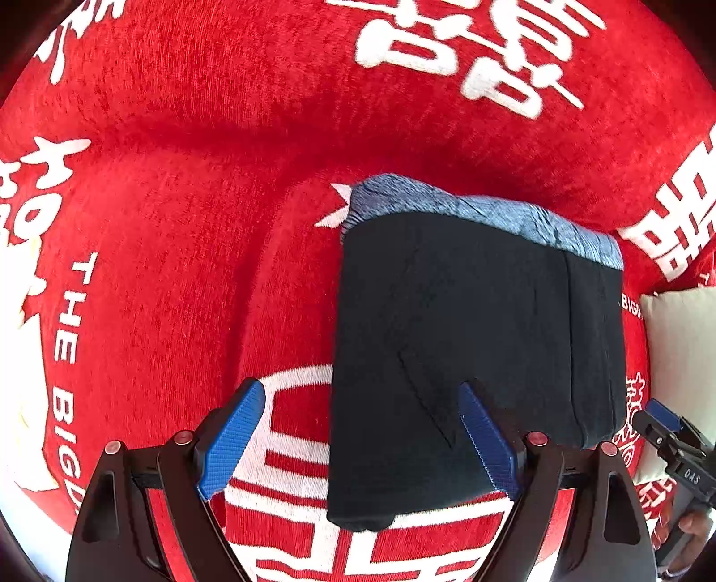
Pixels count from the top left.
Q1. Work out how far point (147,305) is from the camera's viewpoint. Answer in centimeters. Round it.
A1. Around 17 centimeters.

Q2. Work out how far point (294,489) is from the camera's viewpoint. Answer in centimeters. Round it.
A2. Around 16 centimeters.

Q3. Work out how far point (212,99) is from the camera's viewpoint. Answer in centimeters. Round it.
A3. Around 14 centimeters.

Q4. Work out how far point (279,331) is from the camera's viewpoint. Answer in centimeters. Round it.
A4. Around 20 centimeters.

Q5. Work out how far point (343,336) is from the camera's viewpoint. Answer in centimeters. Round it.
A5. Around 15 centimeters.

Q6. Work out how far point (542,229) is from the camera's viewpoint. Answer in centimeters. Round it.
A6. Around 16 centimeters.

